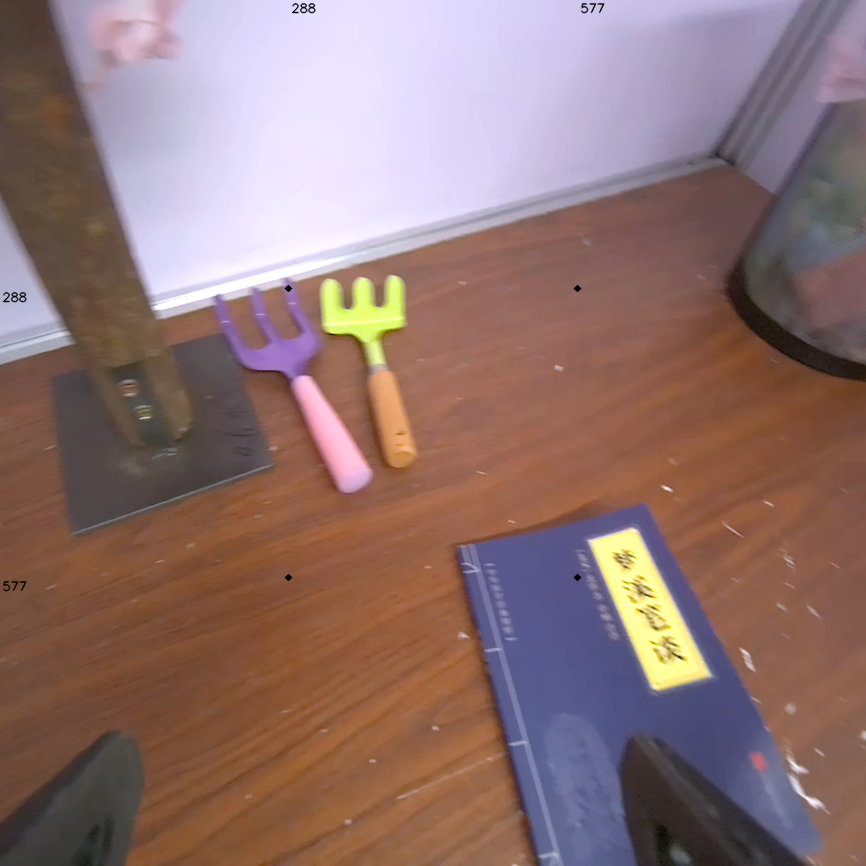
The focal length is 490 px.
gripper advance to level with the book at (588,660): 15.2 centimeters
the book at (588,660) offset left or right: 12.6 centimeters right
